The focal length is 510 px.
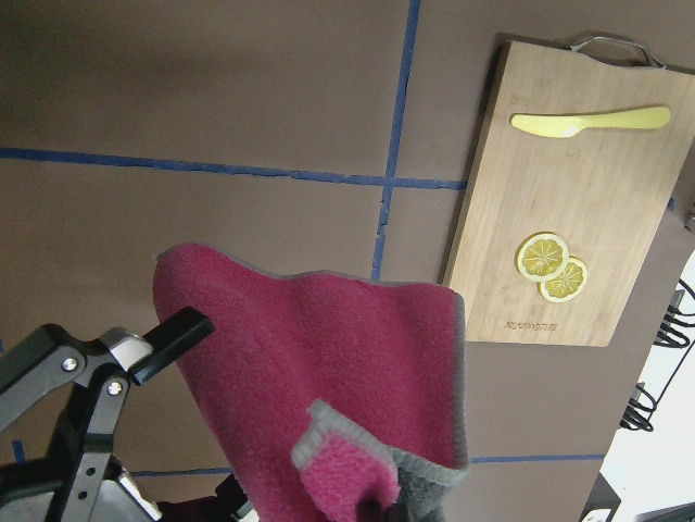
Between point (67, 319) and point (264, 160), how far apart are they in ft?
0.871

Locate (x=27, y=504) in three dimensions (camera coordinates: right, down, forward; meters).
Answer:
(-0.131, 0.098, 0.206)

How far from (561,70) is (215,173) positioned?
1.154 ft

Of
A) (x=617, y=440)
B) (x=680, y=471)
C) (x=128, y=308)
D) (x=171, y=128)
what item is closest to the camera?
(x=171, y=128)

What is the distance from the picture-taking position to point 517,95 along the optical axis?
49.5 cm

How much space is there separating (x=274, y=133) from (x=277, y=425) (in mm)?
342

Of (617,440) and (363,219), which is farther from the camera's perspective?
(617,440)

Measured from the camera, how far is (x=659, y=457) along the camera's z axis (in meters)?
0.948

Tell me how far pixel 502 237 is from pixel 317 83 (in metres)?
0.259

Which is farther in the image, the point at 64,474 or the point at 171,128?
the point at 171,128

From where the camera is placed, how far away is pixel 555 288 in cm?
60.0

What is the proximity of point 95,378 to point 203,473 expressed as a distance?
1.577 ft

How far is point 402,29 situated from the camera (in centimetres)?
46.6

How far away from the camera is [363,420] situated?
217 millimetres

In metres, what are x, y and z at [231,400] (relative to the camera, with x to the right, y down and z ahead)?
(-0.051, 0.060, 0.220)

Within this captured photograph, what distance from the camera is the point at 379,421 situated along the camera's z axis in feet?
0.714

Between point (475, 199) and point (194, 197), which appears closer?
point (194, 197)

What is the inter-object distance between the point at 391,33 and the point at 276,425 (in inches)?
15.25

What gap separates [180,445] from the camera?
61.9 cm

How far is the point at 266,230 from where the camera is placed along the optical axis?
1.716 feet

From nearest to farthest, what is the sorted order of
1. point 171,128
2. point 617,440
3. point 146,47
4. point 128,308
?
point 146,47, point 171,128, point 128,308, point 617,440

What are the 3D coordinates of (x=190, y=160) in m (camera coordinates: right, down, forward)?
(-0.150, -0.098, 0.481)

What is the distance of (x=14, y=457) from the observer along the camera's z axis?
0.589 meters
